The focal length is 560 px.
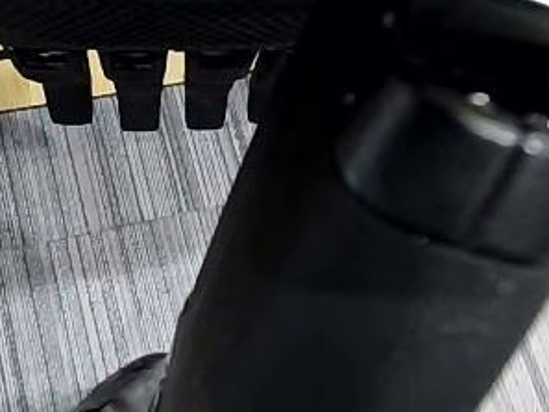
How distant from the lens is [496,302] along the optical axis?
0.058m

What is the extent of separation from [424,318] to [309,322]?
0.011m

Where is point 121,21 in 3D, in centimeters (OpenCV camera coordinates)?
(-2.0, -2.4, 7.1)

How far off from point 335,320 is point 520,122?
0.025 metres

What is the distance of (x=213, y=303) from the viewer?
6.9 centimetres

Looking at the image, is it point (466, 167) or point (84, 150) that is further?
point (84, 150)

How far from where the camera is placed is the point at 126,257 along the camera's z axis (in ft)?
2.049

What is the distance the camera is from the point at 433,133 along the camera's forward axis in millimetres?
51

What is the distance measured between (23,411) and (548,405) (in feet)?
2.110

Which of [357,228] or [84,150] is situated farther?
[84,150]

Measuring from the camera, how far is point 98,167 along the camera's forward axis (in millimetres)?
637

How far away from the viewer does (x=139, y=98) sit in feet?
0.503

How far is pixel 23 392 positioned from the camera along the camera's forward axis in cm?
55.5

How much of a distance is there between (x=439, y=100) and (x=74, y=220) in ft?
2.009

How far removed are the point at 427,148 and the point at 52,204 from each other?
0.616 m

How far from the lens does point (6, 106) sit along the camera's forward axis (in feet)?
1.806

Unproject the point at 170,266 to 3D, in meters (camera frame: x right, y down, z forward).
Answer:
(-0.120, 0.072, 0.641)

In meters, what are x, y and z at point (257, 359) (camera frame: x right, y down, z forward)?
(-0.002, 0.018, 0.066)

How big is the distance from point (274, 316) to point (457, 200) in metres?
0.023

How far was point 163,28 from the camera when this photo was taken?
74mm
